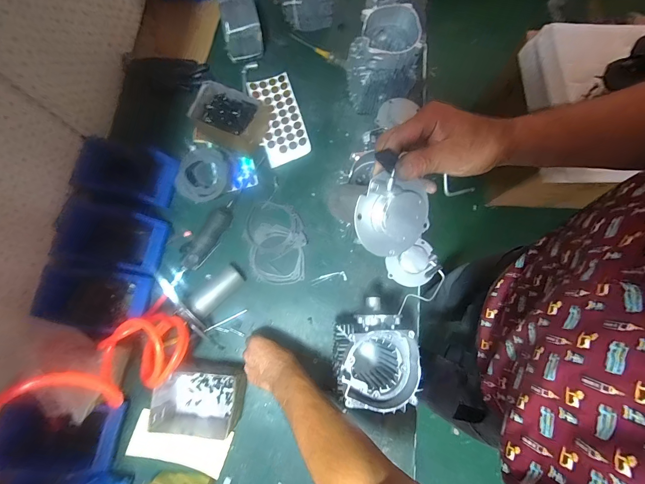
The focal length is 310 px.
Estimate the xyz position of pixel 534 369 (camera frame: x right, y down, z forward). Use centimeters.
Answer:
(17.6, 10.6, 25.5)

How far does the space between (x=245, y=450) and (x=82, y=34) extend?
2.947ft

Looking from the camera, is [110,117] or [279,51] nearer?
[110,117]

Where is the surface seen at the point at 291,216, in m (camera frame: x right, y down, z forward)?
(-0.072, -0.058, 0.700)

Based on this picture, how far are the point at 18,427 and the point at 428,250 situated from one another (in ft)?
2.723

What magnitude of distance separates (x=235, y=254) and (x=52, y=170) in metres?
0.371

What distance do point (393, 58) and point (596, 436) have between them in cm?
61.1

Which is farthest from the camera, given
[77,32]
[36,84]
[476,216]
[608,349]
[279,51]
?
[476,216]

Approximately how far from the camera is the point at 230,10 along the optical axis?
68.7 centimetres

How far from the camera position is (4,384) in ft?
1.760

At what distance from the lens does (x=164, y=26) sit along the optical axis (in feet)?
2.518

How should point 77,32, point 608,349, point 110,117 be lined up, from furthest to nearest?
point 110,117, point 77,32, point 608,349

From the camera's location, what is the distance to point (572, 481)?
20.5cm

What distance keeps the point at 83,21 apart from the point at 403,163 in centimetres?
74.9

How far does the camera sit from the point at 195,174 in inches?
27.59

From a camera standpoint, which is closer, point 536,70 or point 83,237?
point 83,237

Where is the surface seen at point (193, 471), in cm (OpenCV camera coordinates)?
(-24.7, 44.0, 58.9)

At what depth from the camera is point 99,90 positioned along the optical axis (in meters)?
0.683

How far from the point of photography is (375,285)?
676 millimetres

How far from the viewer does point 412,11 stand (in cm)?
59.5

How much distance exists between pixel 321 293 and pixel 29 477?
24.09 inches

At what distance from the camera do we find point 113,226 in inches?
25.24

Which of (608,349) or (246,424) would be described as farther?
(246,424)
